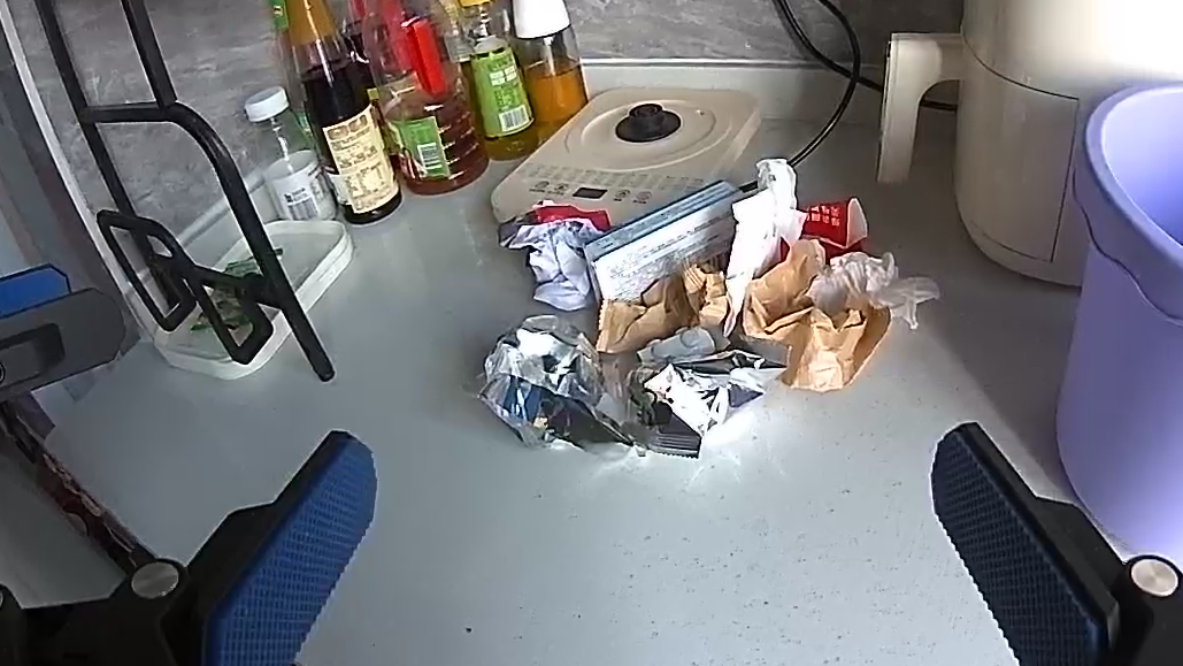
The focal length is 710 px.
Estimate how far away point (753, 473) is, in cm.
33.6
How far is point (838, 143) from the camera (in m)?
0.597
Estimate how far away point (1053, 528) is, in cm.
7.4
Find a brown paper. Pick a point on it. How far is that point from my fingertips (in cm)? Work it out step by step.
Where the fingertips would meet: at (656, 424), depth ~ 12.9 cm
Brown paper: at (826, 346), depth ~ 36.3 cm
Ahead = object depth - fingertip depth = 36.3 - 12.9 = 23.4 cm
Right of the fingertips ~ 9.1 cm
Down from the fingertips ~ 2.5 cm
Straight-line distance = sqrt(ahead**2 + right**2 + down**2) = sqrt(23.4**2 + 9.1**2 + 2.5**2) = 25.2 cm
